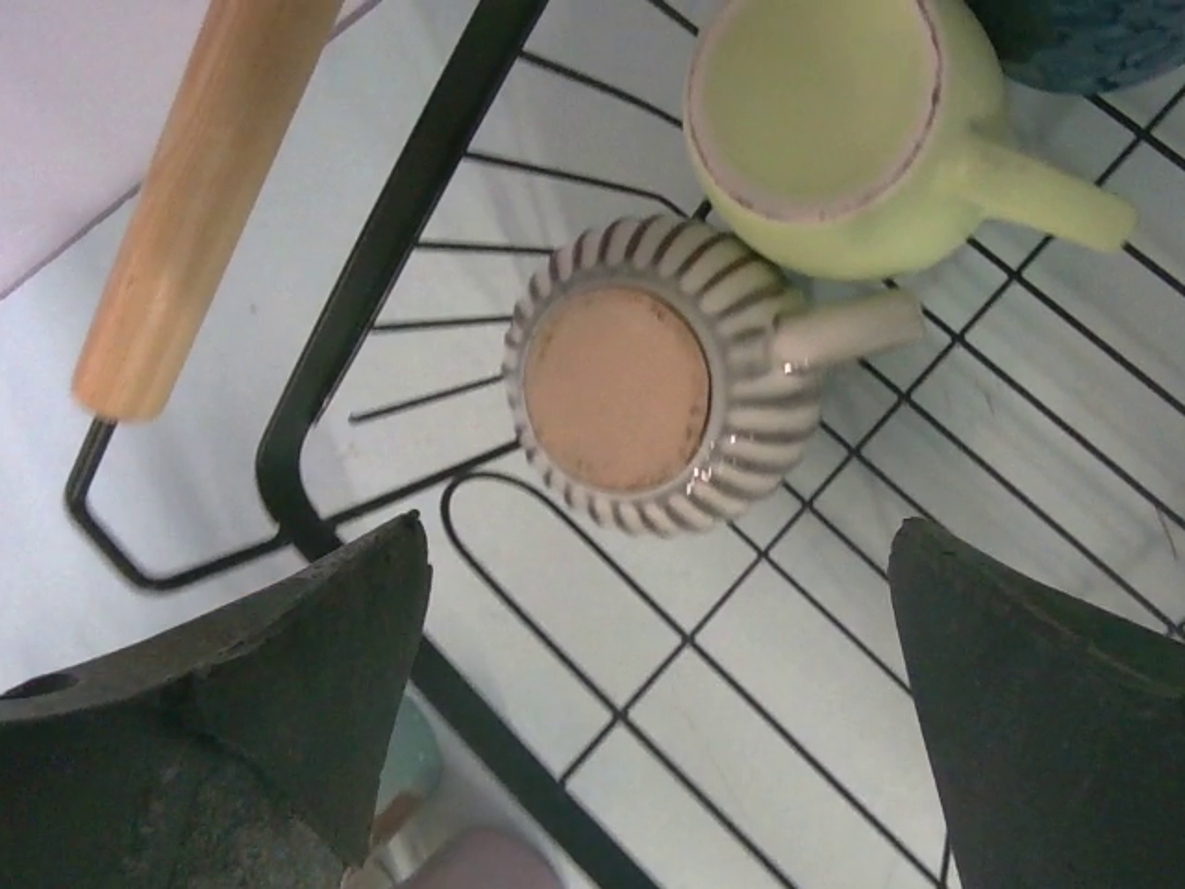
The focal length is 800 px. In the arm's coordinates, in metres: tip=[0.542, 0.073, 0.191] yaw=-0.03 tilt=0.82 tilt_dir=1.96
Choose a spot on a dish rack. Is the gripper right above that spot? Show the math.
Dish rack: pixel (411, 204)
Spot straight below the gripper: (785, 457)
Error right in the picture ≈ -0.074 m
Error up in the picture ≈ 0.066 m
Picture right, in the arm's axes = (cos(yaw), sin(yaw)) = (cos(-0.03), sin(-0.03)) = (1.000, -0.030)
Picture up, in the arm's axes = (-sin(yaw), cos(yaw)) = (0.030, 1.000)
Move = error right × picture right + error up × picture up = -0.074 × (1.000, -0.030) + 0.066 × (0.030, 1.000) = (-0.072, 0.068) m
Goal = tip + move = (0.542, 0.073) + (-0.072, 0.068) = (0.470, 0.141) m
Length of the move = √((-0.072)² + 0.068²) = 0.099 m
Lined up (within 0.02 m)? 0.099 ≥ 0.02, so no
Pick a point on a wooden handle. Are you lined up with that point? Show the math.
Wooden handle: pixel (199, 186)
Spot straight below the gripper: (785, 457)
Error right in the picture ≈ -0.084 m
Error up in the picture ≈ 0.065 m
Picture right, in the arm's axes = (cos(yaw), sin(yaw)) = (cos(-0.03), sin(-0.03)) = (1.000, -0.030)
Picture up, in the arm's axes = (-sin(yaw), cos(yaw)) = (0.030, 1.000)
Move = error right × picture right + error up × picture up = -0.084 × (1.000, -0.030) + 0.065 × (0.030, 1.000) = (-0.082, 0.068) m
Goal = tip + move = (0.542, 0.073) + (-0.082, 0.068) = (0.460, 0.141) m
Length of the move = √((-0.082)² + 0.068²) = 0.107 m
Lined up (within 0.02 m)? 0.107 ≥ 0.02, so no
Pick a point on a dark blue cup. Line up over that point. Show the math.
Dark blue cup: pixel (1097, 37)
Spot straight below the gripper: (785, 457)
Error right in the picture ≈ 0.075 m
Error up in the picture ≈ 0.111 m
Picture right, in the arm's axes = (cos(yaw), sin(yaw)) = (cos(-0.03), sin(-0.03)) = (1.000, -0.030)
Picture up, in the arm's axes = (-sin(yaw), cos(yaw)) = (0.030, 1.000)
Move = error right × picture right + error up × picture up = 0.075 × (1.000, -0.030) + 0.111 × (0.030, 1.000) = (0.078, 0.109) m
Goal = tip + move = (0.542, 0.073) + (0.078, 0.109) = (0.620, 0.182) m
Length of the move = √(0.078² + 0.109²) = 0.134 m
Already lined up (within 0.02 m)? 0.134 ≥ 0.02, so no
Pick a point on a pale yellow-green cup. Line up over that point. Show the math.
Pale yellow-green cup: pixel (839, 121)
Spot straight below the gripper: (785, 457)
Error right in the picture ≈ 0.023 m
Error up in the picture ≈ 0.081 m
Picture right, in the arm's axes = (cos(yaw), sin(yaw)) = (cos(-0.03), sin(-0.03)) = (1.000, -0.030)
Picture up, in the arm's axes = (-sin(yaw), cos(yaw)) = (0.030, 1.000)
Move = error right × picture right + error up × picture up = 0.023 × (1.000, -0.030) + 0.081 × (0.030, 1.000) = (0.025, 0.080) m
Goal = tip + move = (0.542, 0.073) + (0.025, 0.080) = (0.567, 0.153) m
Length of the move = √(0.025² + 0.080²) = 0.084 m
Already lined up (within 0.02 m)? 0.084 ≥ 0.02, so no
